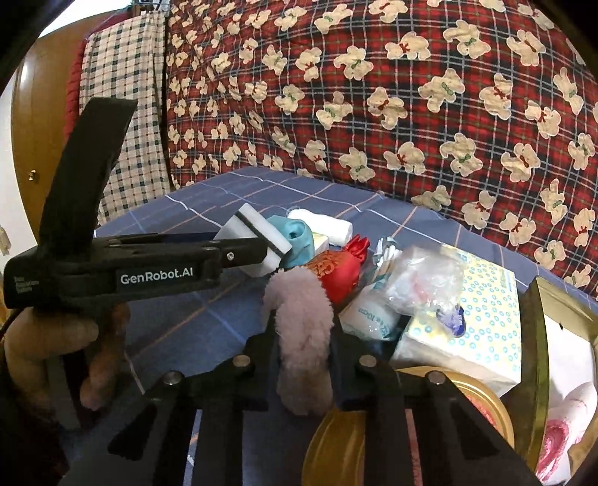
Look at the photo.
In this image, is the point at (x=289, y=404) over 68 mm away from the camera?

Yep

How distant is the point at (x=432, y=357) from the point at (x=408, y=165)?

Approx. 342 mm

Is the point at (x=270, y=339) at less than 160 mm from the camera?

Yep

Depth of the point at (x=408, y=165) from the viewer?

Approx. 349 mm

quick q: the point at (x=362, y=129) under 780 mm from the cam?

Yep

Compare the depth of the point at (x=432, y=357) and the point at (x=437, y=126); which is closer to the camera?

The point at (x=432, y=357)

